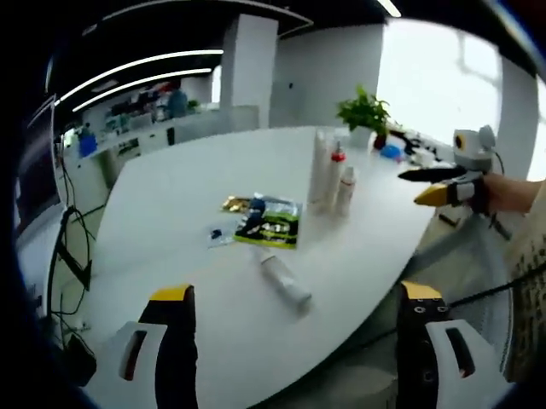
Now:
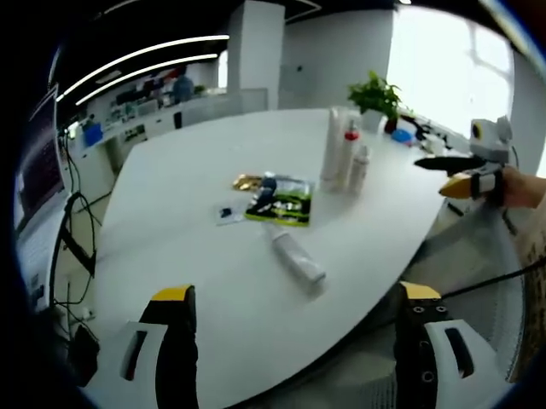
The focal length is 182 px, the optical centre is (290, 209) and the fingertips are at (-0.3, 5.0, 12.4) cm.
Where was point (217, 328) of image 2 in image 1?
[211, 345]
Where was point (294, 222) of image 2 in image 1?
[282, 244]
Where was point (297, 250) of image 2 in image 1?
[285, 272]
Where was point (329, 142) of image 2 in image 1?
[315, 165]
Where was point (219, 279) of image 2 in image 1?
[210, 299]
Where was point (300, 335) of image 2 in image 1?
[289, 353]
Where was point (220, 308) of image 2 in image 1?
[213, 326]
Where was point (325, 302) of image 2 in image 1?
[312, 322]
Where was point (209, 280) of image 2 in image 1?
[201, 300]
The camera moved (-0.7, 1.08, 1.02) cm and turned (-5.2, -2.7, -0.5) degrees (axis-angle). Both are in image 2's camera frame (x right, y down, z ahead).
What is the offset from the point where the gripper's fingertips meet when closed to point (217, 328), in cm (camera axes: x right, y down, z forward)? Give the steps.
In image 1: (211, 345)
Lens distortion: too large to triangulate
Depth by eye: about 17.0 cm
Right of the camera: about -8.8 cm
Down from the camera: about 14.3 cm
Offset = (right, down, depth) - fingertips = (-8.8, 14.3, 17.0) - (-0.3, 5.0, 12.4) = (-8.5, 9.3, 4.6) cm
Would closing now pinch that exact spot? no
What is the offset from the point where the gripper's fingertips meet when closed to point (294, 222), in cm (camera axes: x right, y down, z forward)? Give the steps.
In image 1: (282, 244)
Lens distortion: small
With the camera's turn undone = (282, 244) rotated by (5.2, 2.7, 0.5) degrees = (290, 227)
Disparity in y = 227 - 222 = 5 px, too small to triangulate
Depth by eye: about 31.4 cm
Right of the camera = (x - centre x) * depth / focal length = (294 - 290) * 31.4 / 182 = 0.7 cm
Down from the camera = (y - centre y) * depth / focal length = (222 - 209) * 31.4 / 182 = 2.2 cm
Offset = (right, down, depth) - fingertips = (0.7, 2.2, 31.4) - (-0.3, 5.0, 12.4) = (1.0, -2.8, 19.0) cm
Would closing now pinch that exact spot? no
